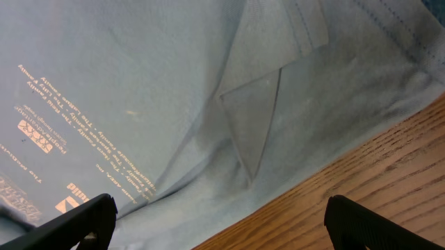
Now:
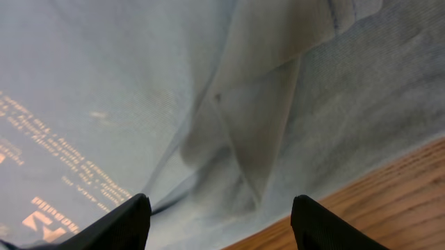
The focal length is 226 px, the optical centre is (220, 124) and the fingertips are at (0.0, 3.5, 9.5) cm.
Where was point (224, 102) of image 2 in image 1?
[226, 102]
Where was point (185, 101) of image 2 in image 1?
[198, 102]
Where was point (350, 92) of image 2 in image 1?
[316, 97]
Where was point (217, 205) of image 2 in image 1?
[220, 186]
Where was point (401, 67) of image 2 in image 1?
[348, 80]
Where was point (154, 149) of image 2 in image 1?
[172, 141]
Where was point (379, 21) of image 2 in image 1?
[330, 49]
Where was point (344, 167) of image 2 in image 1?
[315, 154]
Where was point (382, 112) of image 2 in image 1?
[339, 112]
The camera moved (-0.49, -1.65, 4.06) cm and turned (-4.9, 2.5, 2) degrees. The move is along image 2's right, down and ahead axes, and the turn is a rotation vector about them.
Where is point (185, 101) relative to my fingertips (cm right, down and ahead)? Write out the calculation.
Same point in image 1: (198, 102)
Lens distortion: small
Without the rotation = (198, 102) rotated by (4.9, -2.5, -2) degrees = (187, 83)
Disparity in y = 83 - 101 = -18 px
Pixels from centre = 83 - 124 = -41 px
Depth = (focal length * move down - pixels from centre * move ahead) / disparity = (226 * (-1.65) - (-41) * 4.06) / (-18) = (-372.9 - (-166.46)) / (-18) = -206.44 / (-18) = 11.5 cm
Right of the camera = (x - centre x) * depth / focal length = (185 - 220) * 11.5 / 226 = -1.8 cm
Down from the camera = (y - centre y) * depth / focal length = (101 - 124) * 11.5 / 226 = -1.2 cm
Offset = (right, down, depth) - fingertips = (-1.8, -1.2, 11.5) - (0.0, 3.5, 9.5) = (-1.8, -4.7, 2.0) cm
Is that point where the fingertips would close? no
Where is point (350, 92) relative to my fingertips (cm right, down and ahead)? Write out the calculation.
Same point in image 1: (316, 97)
Lens distortion: small
Without the rotation = (316, 97) rotated by (4.9, -2.5, -2) degrees = (305, 75)
Disparity in x = 305 - 350 = -45 px
Pixels from centre = 305 - 220 = 85 px
Depth = (focal length * move right - pixels from centre * move ahead) / disparity = (226 * (-0.49) - 85 * 4.06) / (-45) = (-110.74 - 345.1) / (-45) = -455.84 / (-45) = 10.1 cm
Right of the camera = (x - centre x) * depth / focal length = (350 - 220) * 10.1 / 226 = 5.8 cm
Down from the camera = (y - centre y) * depth / focal length = (92 - 124) * 10.1 / 226 = -1.4 cm
Offset = (right, down, depth) - fingertips = (5.8, -1.4, 10.1) - (0.0, 3.5, 9.5) = (5.8, -4.9, 0.6) cm
Is that point where the fingertips would close? no
